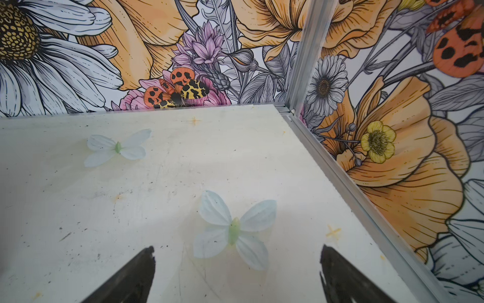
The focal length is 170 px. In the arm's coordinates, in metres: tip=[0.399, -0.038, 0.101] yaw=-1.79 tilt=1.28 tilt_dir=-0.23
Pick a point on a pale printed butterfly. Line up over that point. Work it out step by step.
Pale printed butterfly: pixel (234, 228)
Going straight down, the gripper lands at: (230, 296)
Error right in the image ≈ 0.003 m
Error up in the image ≈ 0.064 m
Image right, in the arm's axes = (cos(yaw), sin(yaw)) = (cos(-1.79), sin(-1.79)) = (-0.217, -0.976)
Image up, in the arm's axes = (-sin(yaw), cos(yaw)) = (0.976, -0.217)
Move = error right × image right + error up × image up = 0.003 × (-0.217, -0.976) + 0.064 × (0.976, -0.217) = (0.062, -0.017) m
Target = tip + move = (0.399, -0.038) + (0.062, -0.017) = (0.461, -0.055) m
Length of the move = √(0.062² + (-0.017)²) = 0.064 m
Lined up to begin with (within 0.02 m)? 0.064 ≥ 0.02, so no
